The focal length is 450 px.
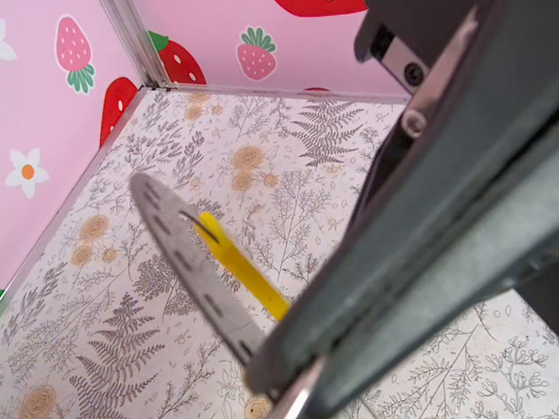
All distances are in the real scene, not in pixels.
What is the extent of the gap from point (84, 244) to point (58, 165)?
138 mm

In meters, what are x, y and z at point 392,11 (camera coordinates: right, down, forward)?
(0.027, -0.044, 0.110)

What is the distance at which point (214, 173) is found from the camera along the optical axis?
24.69 inches

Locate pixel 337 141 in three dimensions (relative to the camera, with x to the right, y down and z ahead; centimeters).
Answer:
(8.0, -8.3, 61.1)

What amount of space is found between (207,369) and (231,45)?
0.49 metres

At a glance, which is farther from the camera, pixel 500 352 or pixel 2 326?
pixel 2 326

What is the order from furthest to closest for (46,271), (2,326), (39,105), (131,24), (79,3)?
(131,24)
(79,3)
(39,105)
(46,271)
(2,326)

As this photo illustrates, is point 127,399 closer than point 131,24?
Yes

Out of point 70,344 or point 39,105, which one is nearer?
point 70,344

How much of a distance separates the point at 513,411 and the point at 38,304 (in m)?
0.53

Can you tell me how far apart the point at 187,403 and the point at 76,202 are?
1.117 ft

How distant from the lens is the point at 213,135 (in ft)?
2.21

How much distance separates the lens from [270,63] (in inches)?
29.13

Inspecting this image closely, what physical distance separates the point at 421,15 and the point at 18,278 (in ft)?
2.08

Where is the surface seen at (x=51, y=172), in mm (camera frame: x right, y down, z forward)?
(-320, -46, 658)

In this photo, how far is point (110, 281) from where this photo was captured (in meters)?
0.56

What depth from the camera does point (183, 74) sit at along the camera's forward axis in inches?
32.39

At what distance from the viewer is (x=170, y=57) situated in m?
0.81

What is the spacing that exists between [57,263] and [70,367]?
0.474ft

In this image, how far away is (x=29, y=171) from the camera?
0.63m

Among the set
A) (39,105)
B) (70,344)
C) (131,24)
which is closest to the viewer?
(70,344)

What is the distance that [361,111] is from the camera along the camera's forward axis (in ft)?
2.09

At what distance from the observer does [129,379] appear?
47.2 centimetres
